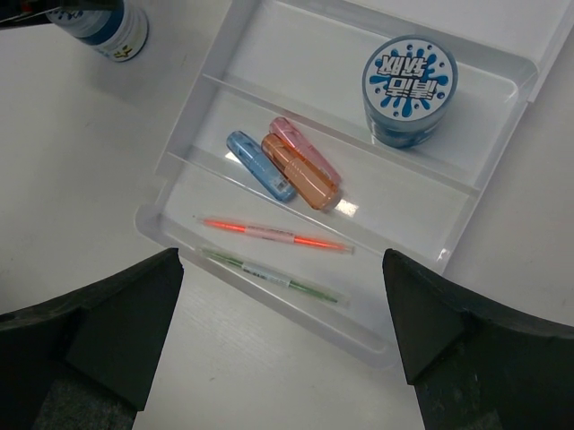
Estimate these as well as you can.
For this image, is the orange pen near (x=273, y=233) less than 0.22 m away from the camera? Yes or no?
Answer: no
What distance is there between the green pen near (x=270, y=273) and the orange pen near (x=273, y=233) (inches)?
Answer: The distance is about 1.5 in.
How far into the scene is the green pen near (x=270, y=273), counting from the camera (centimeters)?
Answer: Depth: 32.6 cm.
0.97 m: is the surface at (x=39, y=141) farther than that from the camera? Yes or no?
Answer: no
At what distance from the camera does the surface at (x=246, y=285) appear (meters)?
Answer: Somewhere near 0.334 m.
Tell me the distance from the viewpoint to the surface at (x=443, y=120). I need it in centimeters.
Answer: Roughly 30.1 cm.
